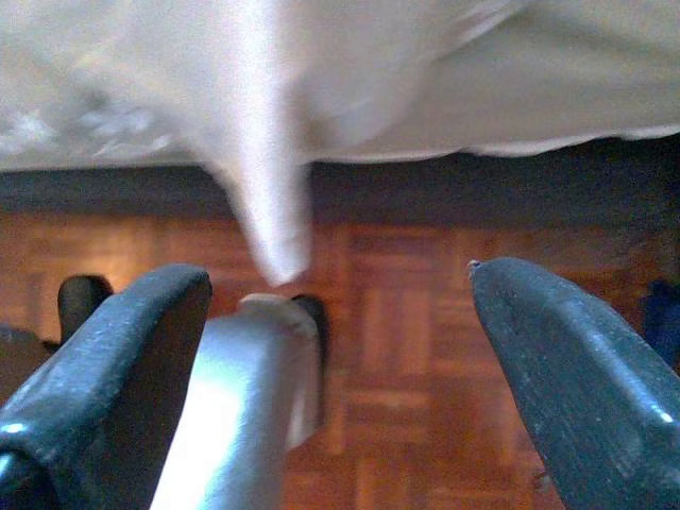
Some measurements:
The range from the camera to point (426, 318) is 67.3 cm.
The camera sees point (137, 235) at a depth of 68.9 cm.
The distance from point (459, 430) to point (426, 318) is 18.9 cm.
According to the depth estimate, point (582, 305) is 7.0 cm from the camera.
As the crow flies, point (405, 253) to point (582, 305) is 59.9 cm.
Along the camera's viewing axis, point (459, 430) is 67.5 cm out.
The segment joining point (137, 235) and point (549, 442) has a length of 71.9 cm.
